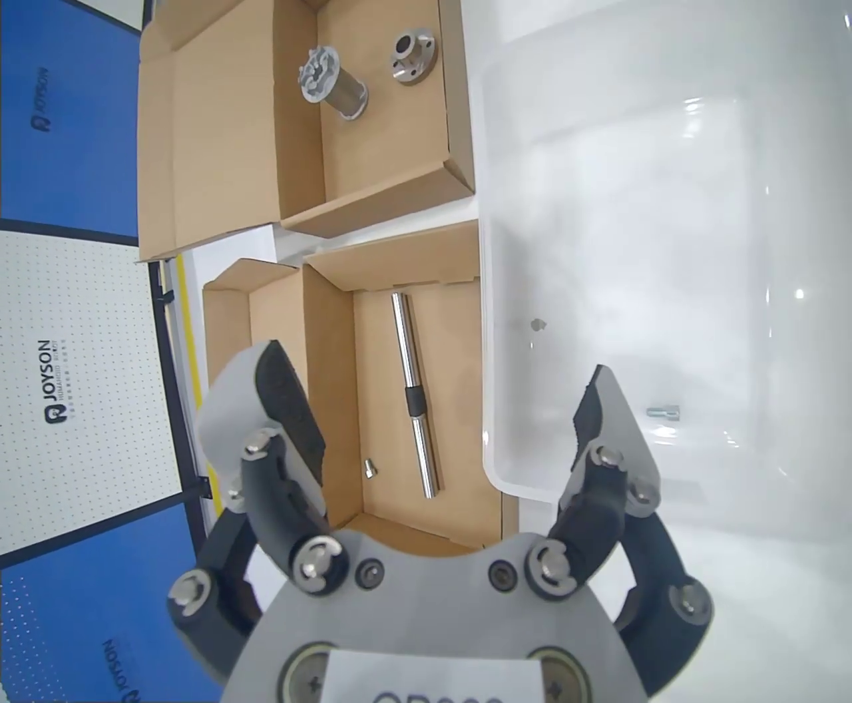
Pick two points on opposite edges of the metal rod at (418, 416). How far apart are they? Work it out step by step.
True size: about 23.3 cm
Endpoints: (400, 293), (430, 498)
Apparent size = sqrt((430 - 400)^2 + (498 - 293)^2) = 207 px
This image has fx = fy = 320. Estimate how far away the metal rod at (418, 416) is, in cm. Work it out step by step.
Distance = focal length * true size / apparent size = 320 * 23.3 / 207 = 36.0 cm
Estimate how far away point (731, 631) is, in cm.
23.5
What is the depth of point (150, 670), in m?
1.510
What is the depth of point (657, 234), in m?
0.239
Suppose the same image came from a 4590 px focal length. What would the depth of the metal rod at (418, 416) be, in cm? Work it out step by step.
Distance = focal length * true size / apparent size = 4590 * 23.3 / 207 = 516.7 cm
